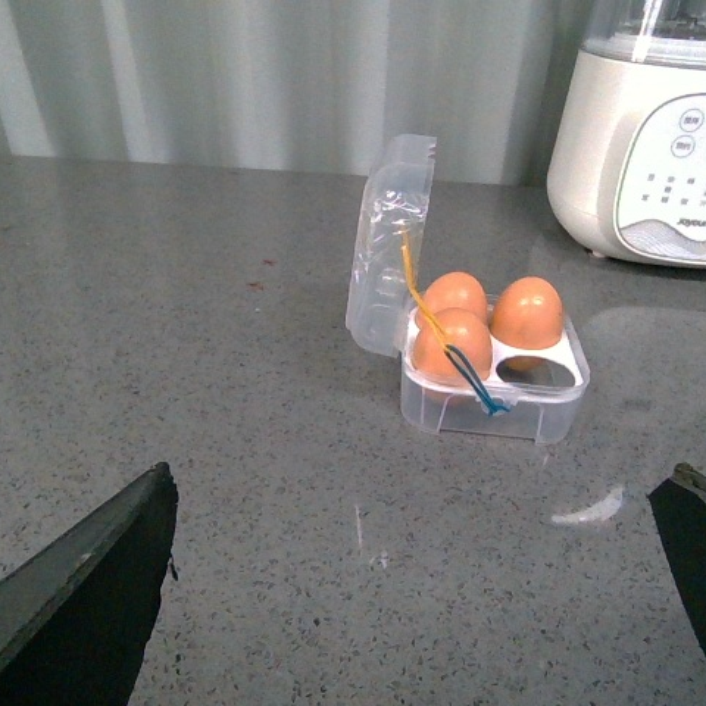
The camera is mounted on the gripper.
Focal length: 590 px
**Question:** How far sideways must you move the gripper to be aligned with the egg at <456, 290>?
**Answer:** Right by 4.7 cm.

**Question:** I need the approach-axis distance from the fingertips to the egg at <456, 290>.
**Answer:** 24.3 cm.

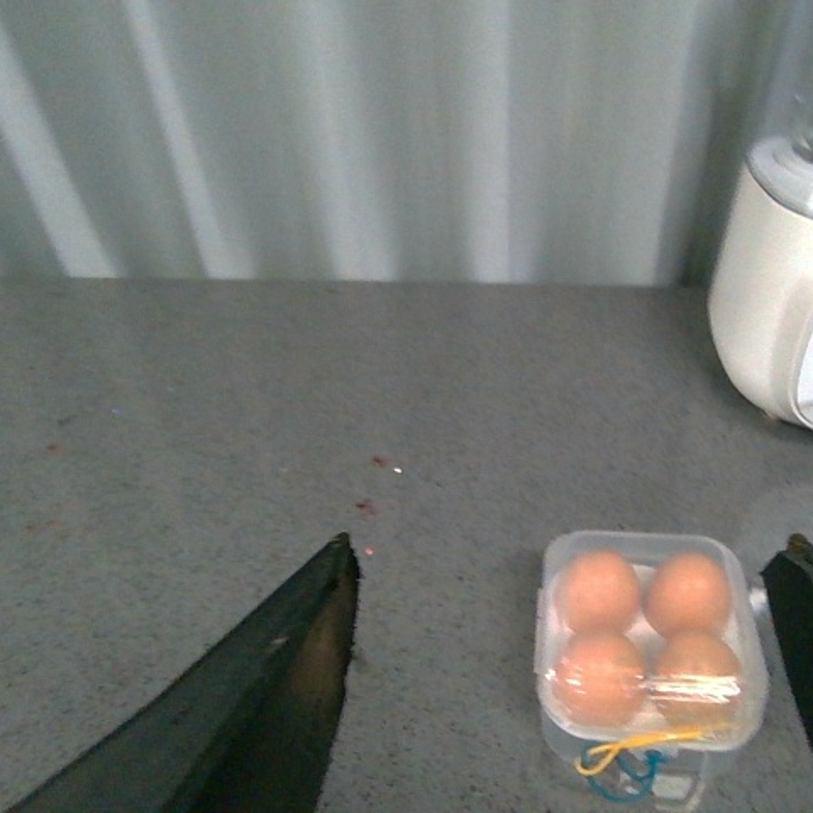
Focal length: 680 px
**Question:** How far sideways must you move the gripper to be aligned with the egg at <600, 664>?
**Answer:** Right by 3.5 cm.

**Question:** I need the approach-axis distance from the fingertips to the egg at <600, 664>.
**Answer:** 12.3 cm.

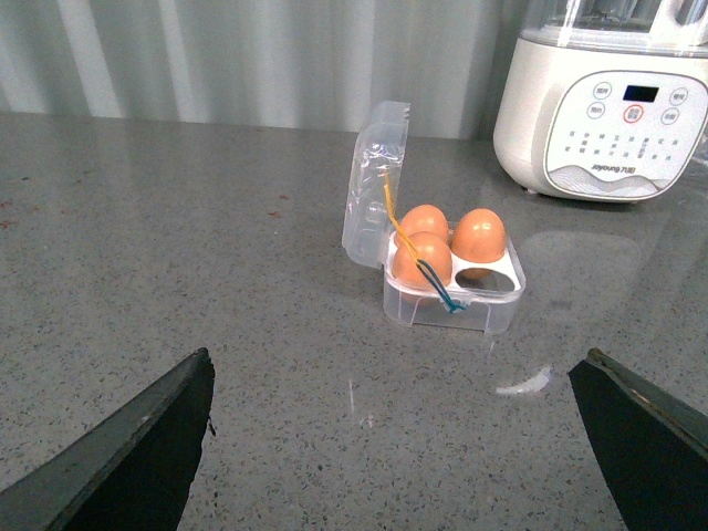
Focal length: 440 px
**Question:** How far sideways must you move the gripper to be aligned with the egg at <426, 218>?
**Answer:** Right by 4.9 cm.

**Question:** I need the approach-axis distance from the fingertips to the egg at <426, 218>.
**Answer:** 24.3 cm.

